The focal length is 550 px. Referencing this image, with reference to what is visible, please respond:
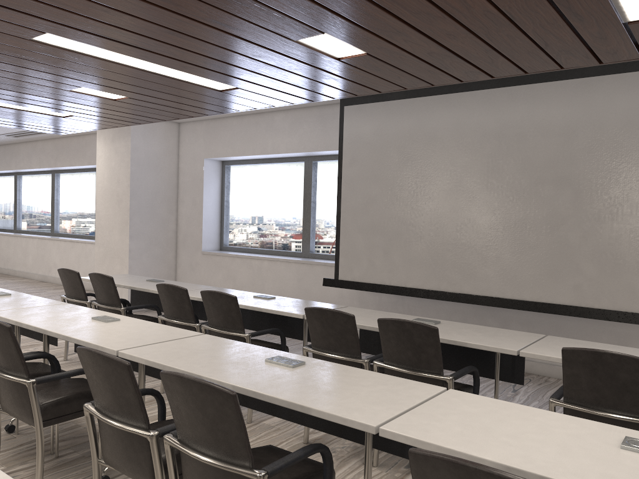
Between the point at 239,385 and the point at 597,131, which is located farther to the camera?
the point at 597,131

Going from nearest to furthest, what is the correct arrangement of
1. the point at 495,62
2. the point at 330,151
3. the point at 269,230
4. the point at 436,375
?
the point at 436,375, the point at 495,62, the point at 330,151, the point at 269,230

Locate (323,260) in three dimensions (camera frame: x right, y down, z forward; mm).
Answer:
(54, 277, 7405)

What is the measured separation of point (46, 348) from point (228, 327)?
4.07ft

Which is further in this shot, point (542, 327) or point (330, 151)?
point (330, 151)

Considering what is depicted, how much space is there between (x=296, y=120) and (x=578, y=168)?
3.78 m

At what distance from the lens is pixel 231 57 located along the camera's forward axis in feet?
11.3

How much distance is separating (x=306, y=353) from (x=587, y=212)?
8.96ft

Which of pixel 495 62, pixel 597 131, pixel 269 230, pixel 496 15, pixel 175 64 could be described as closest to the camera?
pixel 496 15

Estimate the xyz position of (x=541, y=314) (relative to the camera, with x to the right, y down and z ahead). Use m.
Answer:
(2.20, 0.74, 5.48)

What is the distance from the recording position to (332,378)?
2.42 metres

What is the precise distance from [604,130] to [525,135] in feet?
2.09

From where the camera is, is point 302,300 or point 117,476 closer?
point 117,476

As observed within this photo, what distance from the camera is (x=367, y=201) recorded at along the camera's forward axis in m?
5.94

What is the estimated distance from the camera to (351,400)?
2.13 meters

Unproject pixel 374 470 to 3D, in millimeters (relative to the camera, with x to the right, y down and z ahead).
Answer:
(327, 1366, 3272)

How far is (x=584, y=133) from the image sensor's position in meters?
4.64

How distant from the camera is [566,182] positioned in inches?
186

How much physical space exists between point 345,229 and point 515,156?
1.97 meters

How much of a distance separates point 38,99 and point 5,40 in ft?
6.01

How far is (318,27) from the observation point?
2.85 m

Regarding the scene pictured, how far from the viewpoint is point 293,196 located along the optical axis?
26.1 feet

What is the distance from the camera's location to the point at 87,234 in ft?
36.9
